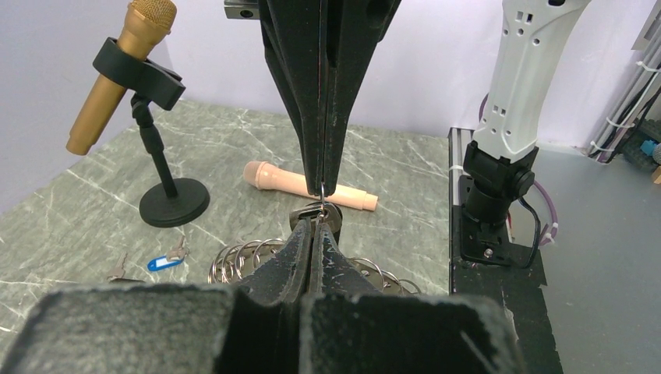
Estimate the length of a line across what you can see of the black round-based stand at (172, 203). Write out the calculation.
Physical size ≈ 10.9 cm
Edge pixels: (140, 213), (208, 193)
Size in pixels = √((208 - 140)² + (213 - 193)²) = 71 px
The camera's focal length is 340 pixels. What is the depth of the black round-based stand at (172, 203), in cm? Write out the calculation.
Distance from the camera = focal length × physical size / size in pixels = 340 × 10.9 / 71 = 52.2 cm
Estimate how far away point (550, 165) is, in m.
0.667
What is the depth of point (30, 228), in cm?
52.0
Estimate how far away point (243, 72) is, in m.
0.824
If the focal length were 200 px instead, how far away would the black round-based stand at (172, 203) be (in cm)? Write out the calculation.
Distance from the camera = focal length × physical size / size in pixels = 200 × 10.9 / 71 = 30.7 cm
